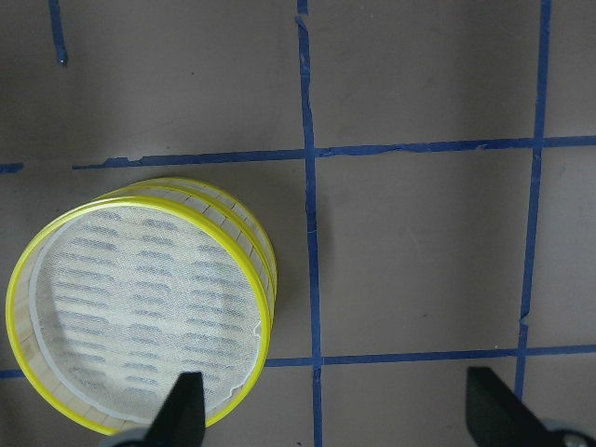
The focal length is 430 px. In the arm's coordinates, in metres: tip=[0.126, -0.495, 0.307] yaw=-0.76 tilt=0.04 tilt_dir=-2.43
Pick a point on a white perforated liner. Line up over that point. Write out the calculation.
White perforated liner: at (140, 300)
Where the gripper would land: (312, 232)
Gap right in the picture ≈ -0.161 m
Gap up in the picture ≈ -0.044 m
Picture right, in the arm's axes = (cos(yaw), sin(yaw)) = (cos(-0.76), sin(-0.76)) = (0.725, -0.689)
Picture up, in the arm's axes = (-sin(yaw), cos(yaw)) = (0.689, 0.725)
Move = gap right × picture right + gap up × picture up = -0.161 × (0.725, -0.689) + (-0.044) × (0.689, 0.725) = (-0.147, 0.079) m
New position = tip + move = (0.126, -0.495) + (-0.147, 0.079) = (-0.021, -0.416) m
Distance to move = √((-0.147)² + 0.079²) = 0.167 m
Lined up already (within 0.02 m)? 0.167 ≥ 0.02, so no
